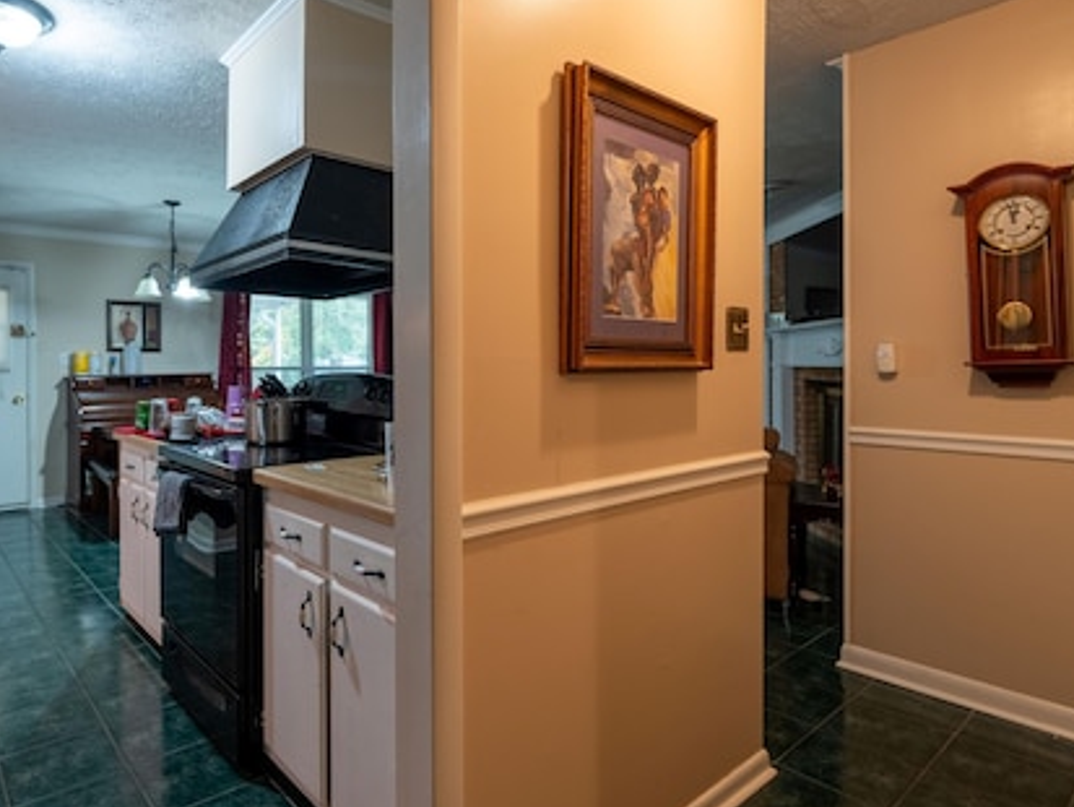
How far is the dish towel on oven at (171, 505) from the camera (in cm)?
228.1
